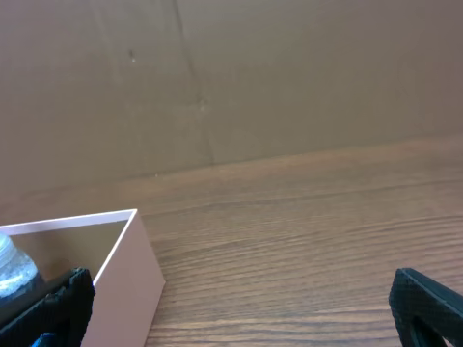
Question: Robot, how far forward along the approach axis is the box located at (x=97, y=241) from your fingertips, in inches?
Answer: 8.1 in along the approach axis.

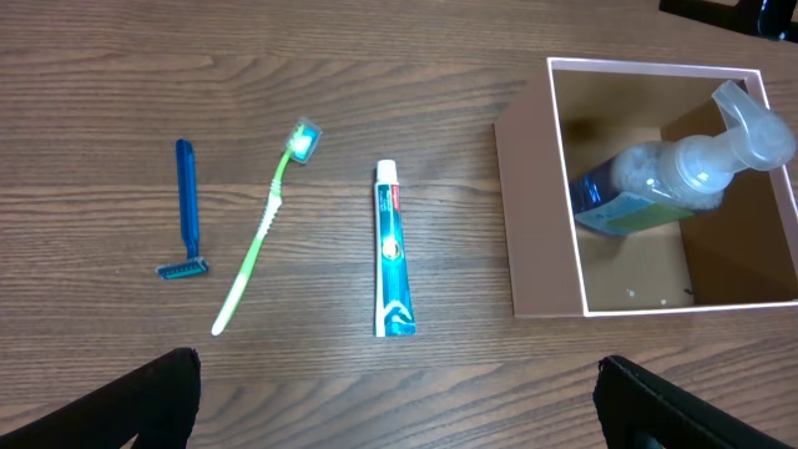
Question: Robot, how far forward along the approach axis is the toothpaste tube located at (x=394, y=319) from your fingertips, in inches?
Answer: 7.3 in along the approach axis.

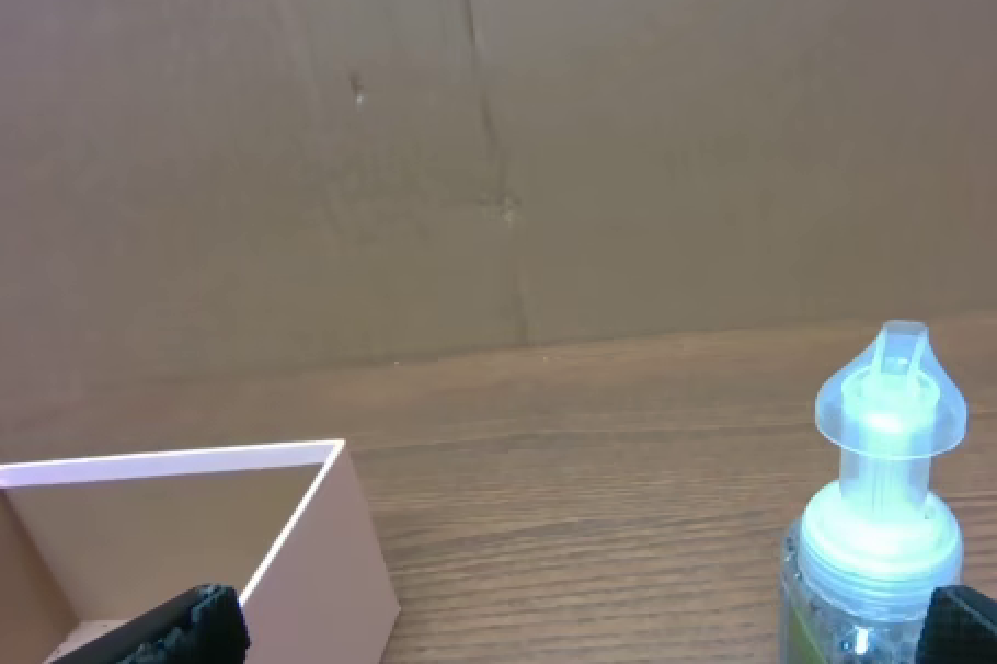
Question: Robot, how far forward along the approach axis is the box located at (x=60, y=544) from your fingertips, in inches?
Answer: 8.7 in along the approach axis.

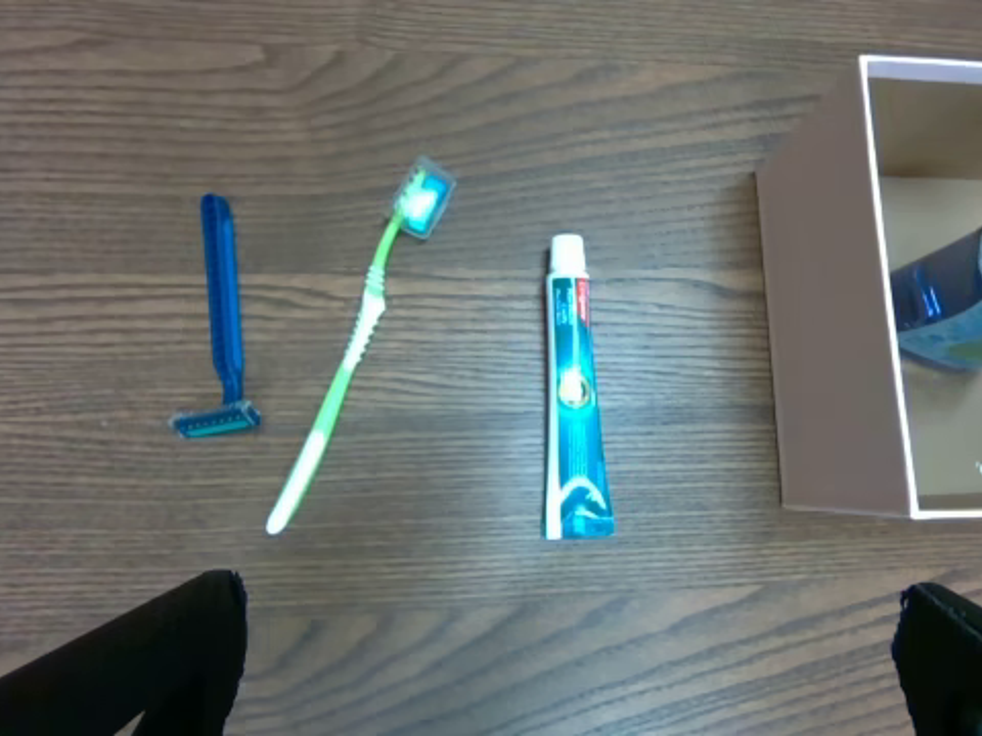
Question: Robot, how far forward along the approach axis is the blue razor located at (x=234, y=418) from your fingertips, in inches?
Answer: 7.2 in along the approach axis.

